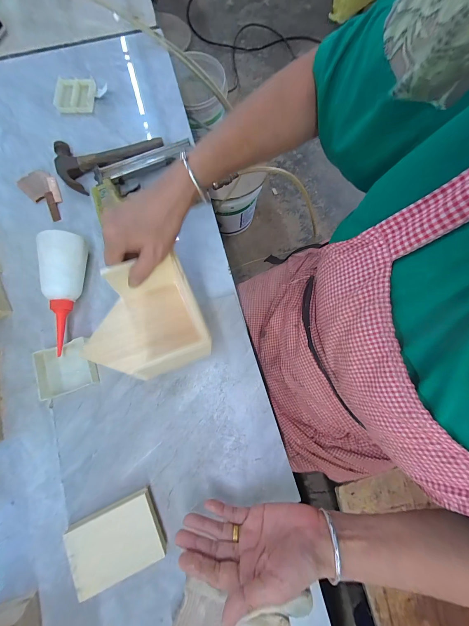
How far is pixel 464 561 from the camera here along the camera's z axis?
22.6cm

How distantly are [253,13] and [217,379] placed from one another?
214.7 centimetres

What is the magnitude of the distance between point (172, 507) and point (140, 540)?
4.5 cm

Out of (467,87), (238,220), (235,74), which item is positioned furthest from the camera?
(235,74)

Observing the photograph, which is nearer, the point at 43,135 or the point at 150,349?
the point at 150,349

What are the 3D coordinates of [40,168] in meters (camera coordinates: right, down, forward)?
(-0.356, -0.264, 0.447)

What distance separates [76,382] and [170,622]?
0.320 metres

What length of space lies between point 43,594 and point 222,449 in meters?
0.287

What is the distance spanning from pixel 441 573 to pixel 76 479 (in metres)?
0.423

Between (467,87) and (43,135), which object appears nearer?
(467,87)

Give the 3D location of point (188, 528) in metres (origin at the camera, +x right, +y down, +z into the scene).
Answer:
(-0.054, 0.249, 0.282)

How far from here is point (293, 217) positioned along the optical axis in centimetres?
121.0

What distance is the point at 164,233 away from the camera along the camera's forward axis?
0.247m

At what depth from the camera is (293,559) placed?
0.229 meters

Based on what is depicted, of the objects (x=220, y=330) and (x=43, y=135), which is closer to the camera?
(x=220, y=330)

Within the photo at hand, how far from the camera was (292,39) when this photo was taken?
141.9cm

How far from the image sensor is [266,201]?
1.195 metres

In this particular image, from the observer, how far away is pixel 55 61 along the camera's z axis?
0.495 m

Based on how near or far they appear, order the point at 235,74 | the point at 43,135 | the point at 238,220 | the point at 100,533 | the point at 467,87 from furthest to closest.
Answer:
the point at 235,74 → the point at 238,220 → the point at 43,135 → the point at 100,533 → the point at 467,87

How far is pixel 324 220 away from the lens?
1197 mm

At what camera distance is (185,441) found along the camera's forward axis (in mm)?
342

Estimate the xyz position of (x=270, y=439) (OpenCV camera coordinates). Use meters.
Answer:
(0.050, 0.176, 0.340)

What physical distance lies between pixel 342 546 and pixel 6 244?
2.035 ft
